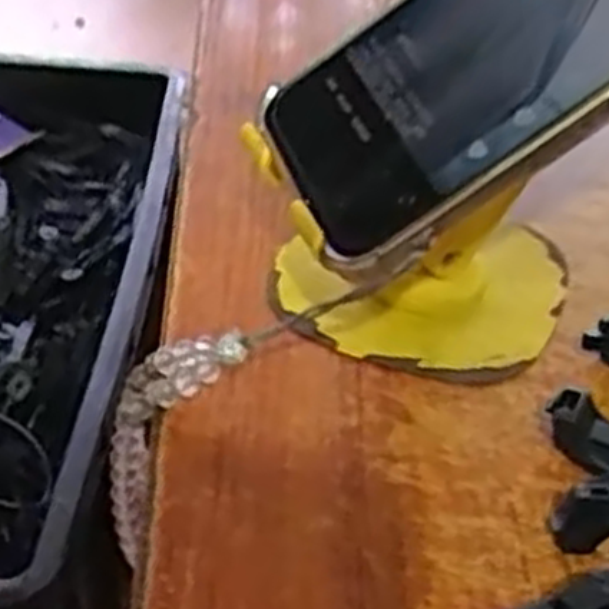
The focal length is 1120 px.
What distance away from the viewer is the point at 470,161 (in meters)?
0.290

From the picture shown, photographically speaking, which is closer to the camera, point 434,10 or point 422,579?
point 422,579

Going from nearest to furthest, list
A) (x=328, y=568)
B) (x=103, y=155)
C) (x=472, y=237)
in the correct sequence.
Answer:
1. (x=328, y=568)
2. (x=472, y=237)
3. (x=103, y=155)

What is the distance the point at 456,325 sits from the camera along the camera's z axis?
0.347 metres

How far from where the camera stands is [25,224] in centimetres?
93.2

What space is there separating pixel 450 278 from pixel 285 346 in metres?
0.057

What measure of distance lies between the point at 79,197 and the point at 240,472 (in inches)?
27.99

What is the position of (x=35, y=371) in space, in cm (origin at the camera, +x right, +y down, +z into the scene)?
(-19.0, 4.8, 79.2)

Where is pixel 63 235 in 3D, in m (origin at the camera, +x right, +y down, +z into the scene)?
(-0.197, -0.056, 0.920)

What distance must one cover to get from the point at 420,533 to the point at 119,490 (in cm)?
9.8

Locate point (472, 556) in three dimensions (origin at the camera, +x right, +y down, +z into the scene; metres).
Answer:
(0.043, 0.064, 0.283)

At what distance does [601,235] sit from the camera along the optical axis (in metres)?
0.391

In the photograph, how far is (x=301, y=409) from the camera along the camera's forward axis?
0.319m

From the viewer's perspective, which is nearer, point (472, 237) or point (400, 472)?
point (400, 472)

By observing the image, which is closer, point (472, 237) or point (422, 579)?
point (422, 579)

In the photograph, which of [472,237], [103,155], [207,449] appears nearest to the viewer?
[207,449]

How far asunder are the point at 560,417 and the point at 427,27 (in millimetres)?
118

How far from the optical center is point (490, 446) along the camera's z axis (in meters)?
0.312

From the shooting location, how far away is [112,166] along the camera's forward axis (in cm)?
102.7

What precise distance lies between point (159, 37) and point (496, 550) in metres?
1.496

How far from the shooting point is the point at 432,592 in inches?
10.77

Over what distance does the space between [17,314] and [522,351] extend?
57.9 centimetres

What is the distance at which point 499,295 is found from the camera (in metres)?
0.360
